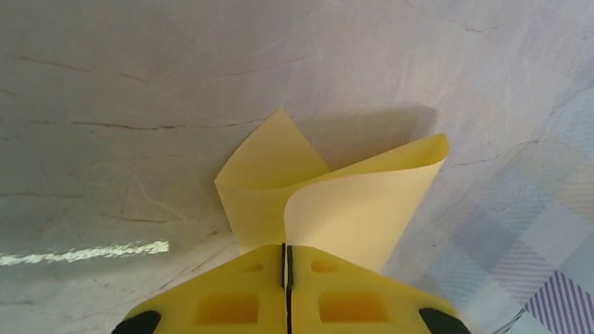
The fingertips would come level with the paper @ x=331, y=196 after a forward move of 1.4 centimeters.
To bring the tool in line with the paper @ x=331, y=196, nudge it right.
In the end effector frame, the vertical misalignment between the approach axis and the paper @ x=331, y=196 is 1.0 centimeters up.
